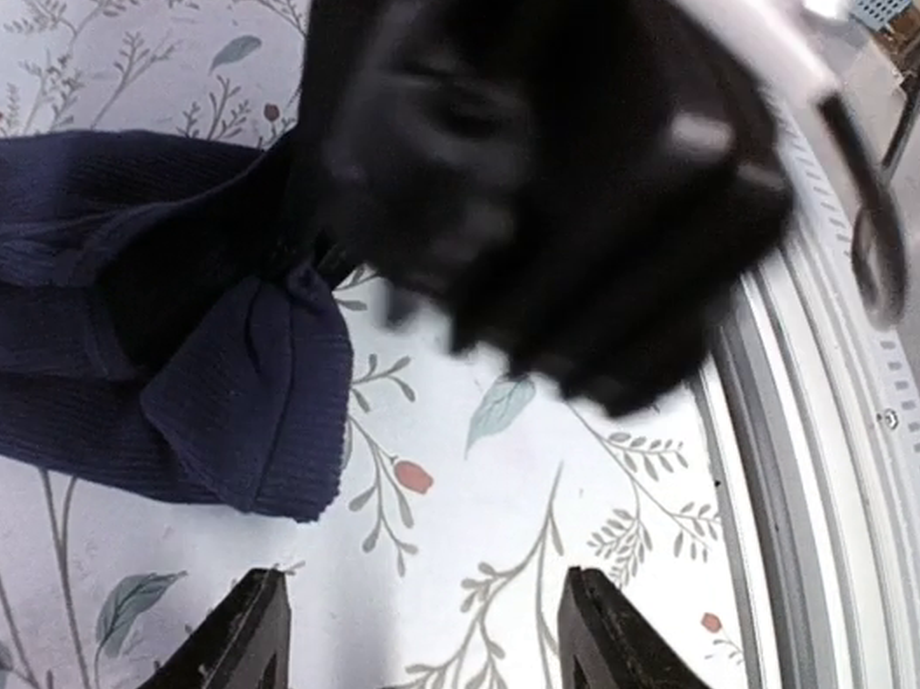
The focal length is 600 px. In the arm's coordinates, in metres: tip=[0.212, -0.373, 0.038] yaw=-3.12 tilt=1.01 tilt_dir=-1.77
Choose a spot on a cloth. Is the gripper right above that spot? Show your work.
Cloth: pixel (77, 295)
Going straight down, the gripper lands at: (371, 599)
Error right in the picture ~ -0.078 m
Error up in the picture ~ 0.061 m
Picture right, in the arm's axes = (cos(yaw), sin(yaw)) = (cos(-3.12), sin(-3.12)) = (-1.000, -0.022)
Picture up, in the arm's axes = (-sin(yaw), cos(yaw)) = (0.022, -1.000)
Move = error right * picture right + error up * picture up = -0.078 * (-1.000, -0.022) + 0.061 * (0.022, -1.000) = (0.079, -0.059) m
New position = tip + move = (0.212, -0.373) + (0.079, -0.059) = (0.291, -0.432) m
Distance to move = sqrt(0.079**2 + (-0.059)**2) = 0.099 m
Lined up (within 0.02 m)? 0.099 >= 0.02, so no
